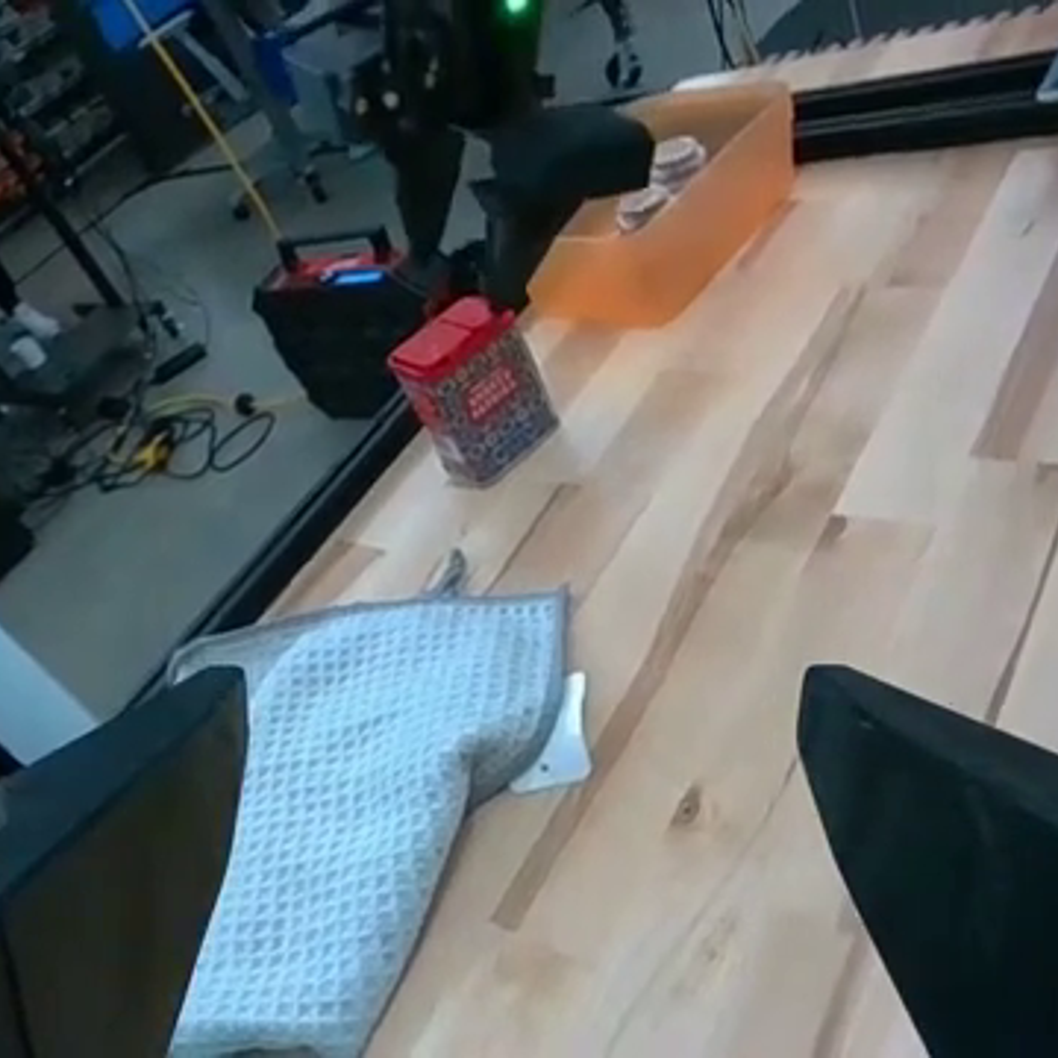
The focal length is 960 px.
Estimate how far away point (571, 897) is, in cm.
34.4
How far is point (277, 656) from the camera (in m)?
0.463
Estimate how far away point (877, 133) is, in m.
0.626
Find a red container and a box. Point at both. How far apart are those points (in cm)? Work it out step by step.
Red container: pixel (468, 371), depth ≈ 51.1 cm
Box: pixel (624, 280), depth ≈ 57.8 cm
Difference across the image ≈ 11.8 cm
Depth difference = 57.8 − 51.1 = 6.7 cm
Distance = √(difference across the image² + depth difference²) = √(11.8² + 6.7²) = 13.6 cm
